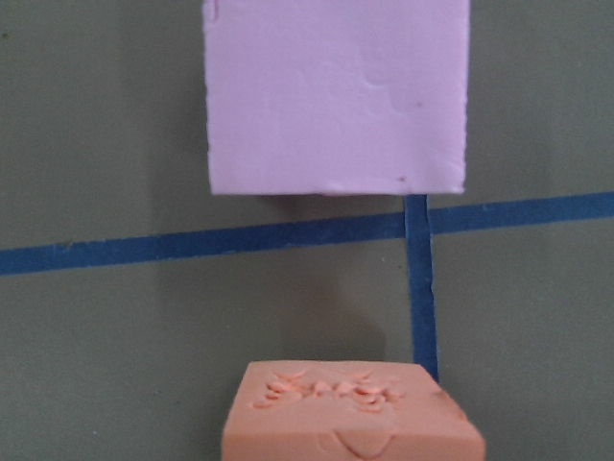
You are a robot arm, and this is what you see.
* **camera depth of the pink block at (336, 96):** 105 millimeters
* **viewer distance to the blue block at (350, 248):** Not in this picture
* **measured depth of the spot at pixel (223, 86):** 104 millimeters
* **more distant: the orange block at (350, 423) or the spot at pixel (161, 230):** The spot at pixel (161, 230)
